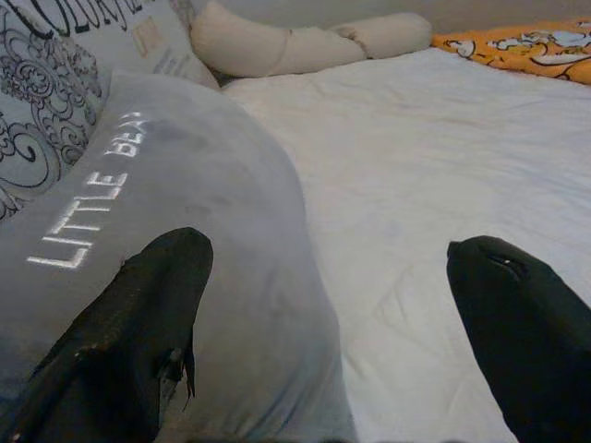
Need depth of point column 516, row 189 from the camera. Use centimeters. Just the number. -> 54.7
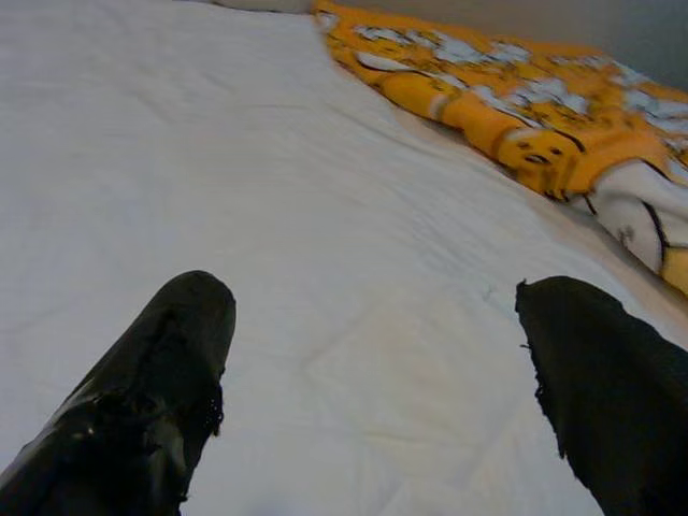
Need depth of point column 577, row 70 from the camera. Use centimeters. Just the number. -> 107.9
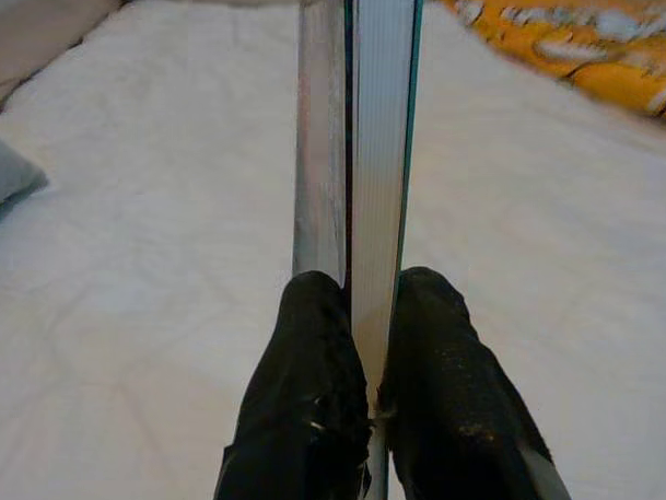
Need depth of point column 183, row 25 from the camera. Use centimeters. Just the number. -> 84.4
